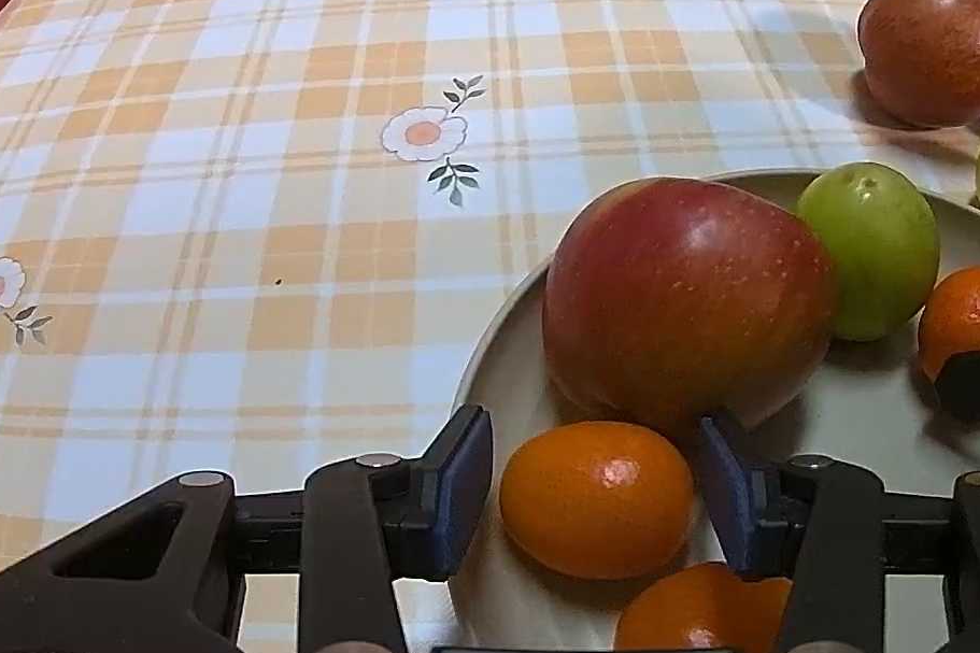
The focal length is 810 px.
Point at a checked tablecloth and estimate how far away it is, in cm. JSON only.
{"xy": [285, 109], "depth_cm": 28.9}
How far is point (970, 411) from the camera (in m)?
0.18
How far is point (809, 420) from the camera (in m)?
0.20
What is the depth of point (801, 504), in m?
0.11
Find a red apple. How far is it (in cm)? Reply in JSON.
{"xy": [683, 304], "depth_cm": 16.3}
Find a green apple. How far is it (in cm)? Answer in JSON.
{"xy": [871, 249], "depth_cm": 19.5}
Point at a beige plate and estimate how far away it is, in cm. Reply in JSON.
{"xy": [866, 434], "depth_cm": 20.1}
